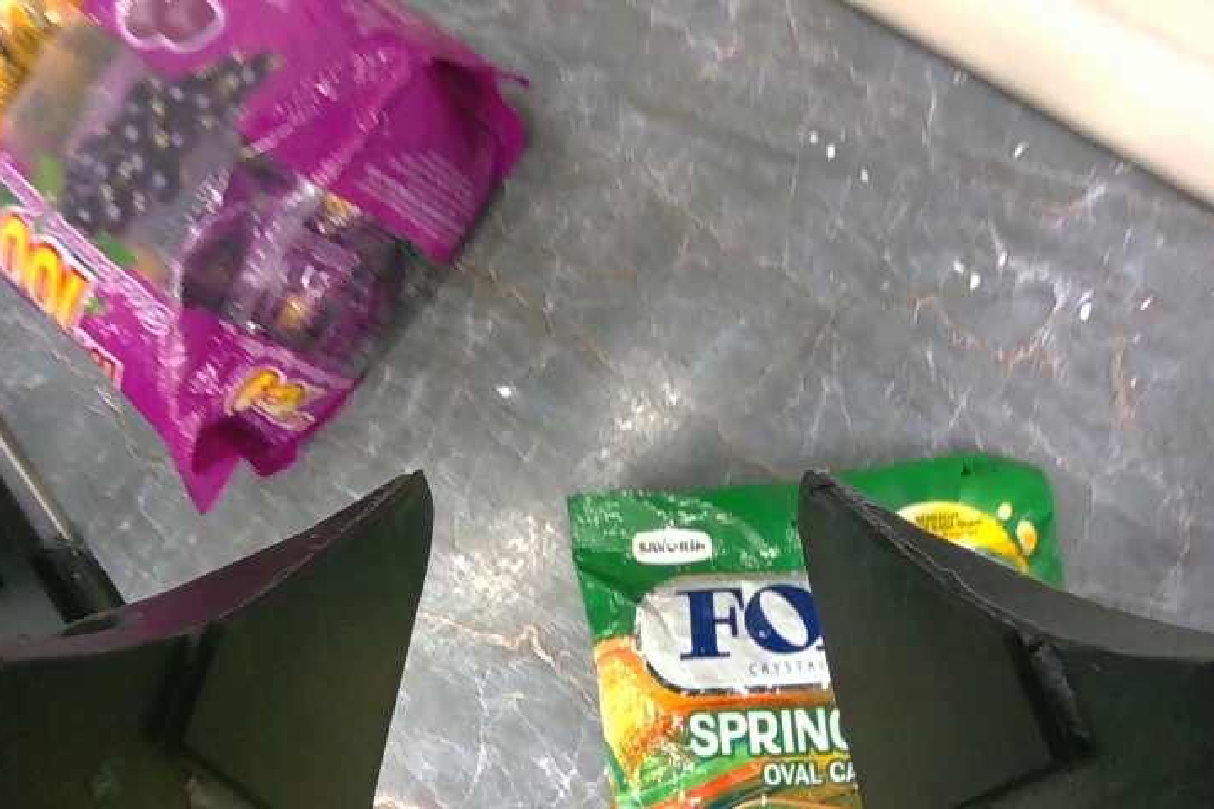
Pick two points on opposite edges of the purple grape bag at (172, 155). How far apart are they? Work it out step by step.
Real size ≈ 14.0 cm
Endpoints: (40, 58), (394, 319)
Apparent size = √((394 − 40)² + (319 − 58)²) = 440 px
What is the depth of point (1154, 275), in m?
0.207
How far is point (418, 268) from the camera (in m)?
0.248
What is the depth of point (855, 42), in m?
0.237
